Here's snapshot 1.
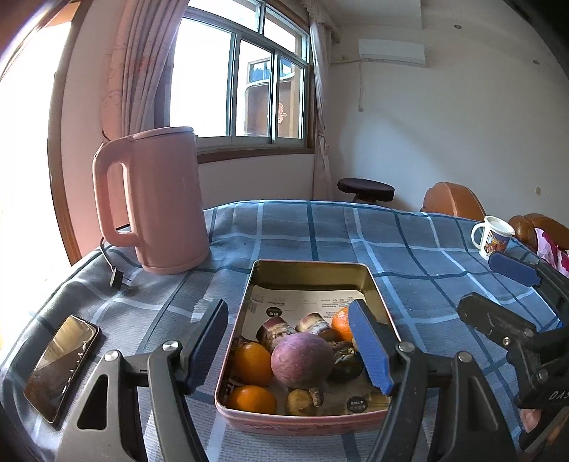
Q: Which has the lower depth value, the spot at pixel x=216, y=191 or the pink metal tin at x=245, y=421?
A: The pink metal tin at x=245, y=421 is closer.
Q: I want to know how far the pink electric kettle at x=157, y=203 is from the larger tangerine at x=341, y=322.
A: approx 28.8 centimetres
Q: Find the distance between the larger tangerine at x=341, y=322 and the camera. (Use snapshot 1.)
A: 20.2 centimetres, roughly.
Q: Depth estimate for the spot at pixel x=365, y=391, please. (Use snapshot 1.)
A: Approximately 15.6 centimetres.
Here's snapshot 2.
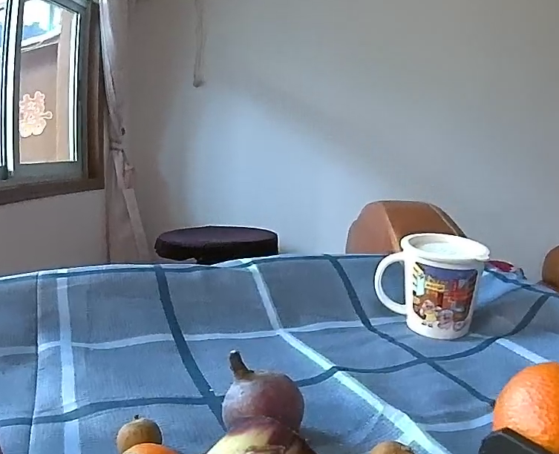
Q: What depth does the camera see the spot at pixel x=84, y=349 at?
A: The camera is 35.4 centimetres from the spot at pixel x=84, y=349.
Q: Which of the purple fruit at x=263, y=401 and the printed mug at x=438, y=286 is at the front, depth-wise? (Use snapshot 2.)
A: The purple fruit is in front.
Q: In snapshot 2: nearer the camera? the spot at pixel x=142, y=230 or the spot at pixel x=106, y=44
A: That would be the spot at pixel x=106, y=44.
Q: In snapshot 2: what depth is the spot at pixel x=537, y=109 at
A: Roughly 237.4 centimetres.
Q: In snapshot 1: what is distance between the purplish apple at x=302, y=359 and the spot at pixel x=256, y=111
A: Looks like 185.4 centimetres.
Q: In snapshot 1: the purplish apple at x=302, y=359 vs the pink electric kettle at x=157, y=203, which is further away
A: My answer is the pink electric kettle.
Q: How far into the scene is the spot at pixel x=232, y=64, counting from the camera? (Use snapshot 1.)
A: I'd estimate 109.0 centimetres.
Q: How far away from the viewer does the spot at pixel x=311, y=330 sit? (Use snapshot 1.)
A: 19.3 centimetres or so.
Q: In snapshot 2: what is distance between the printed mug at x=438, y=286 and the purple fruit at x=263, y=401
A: About 26.6 centimetres, straight-line.
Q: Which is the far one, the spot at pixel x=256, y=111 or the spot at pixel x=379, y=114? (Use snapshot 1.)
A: The spot at pixel x=379, y=114, by depth.
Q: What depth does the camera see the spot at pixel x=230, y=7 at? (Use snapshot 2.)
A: Roughly 250.3 centimetres.
